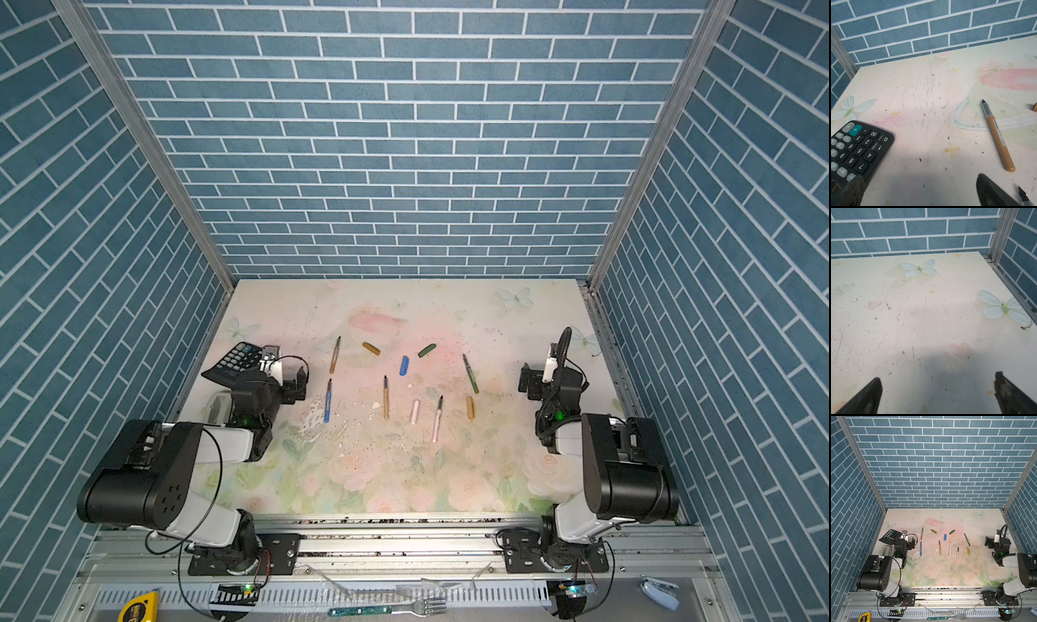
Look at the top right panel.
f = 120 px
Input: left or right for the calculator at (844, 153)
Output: That's left.
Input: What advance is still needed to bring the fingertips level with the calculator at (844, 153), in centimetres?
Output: Estimated 8cm.
